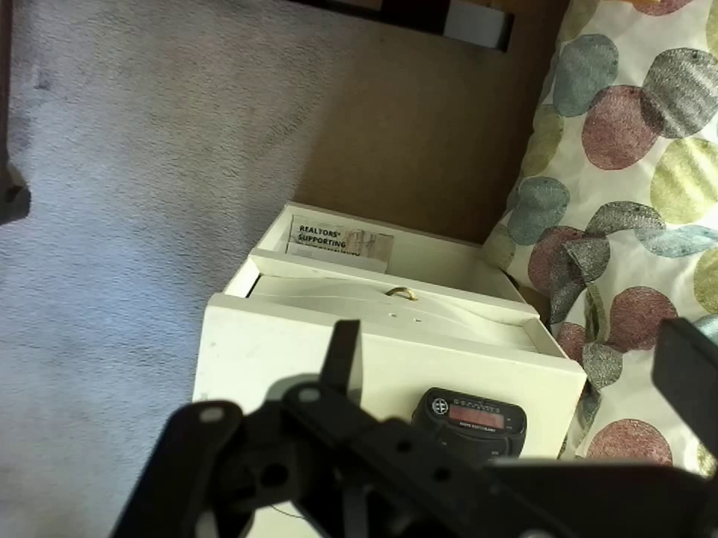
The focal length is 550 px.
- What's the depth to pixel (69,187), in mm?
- 1280 mm
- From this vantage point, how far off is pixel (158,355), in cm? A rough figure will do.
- 139 cm
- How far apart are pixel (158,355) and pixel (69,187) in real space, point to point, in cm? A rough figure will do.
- 43 cm
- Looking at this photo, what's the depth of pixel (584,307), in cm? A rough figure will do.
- 89 cm
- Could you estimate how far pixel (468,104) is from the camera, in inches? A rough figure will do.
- 47 in
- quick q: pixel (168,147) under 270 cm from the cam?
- yes
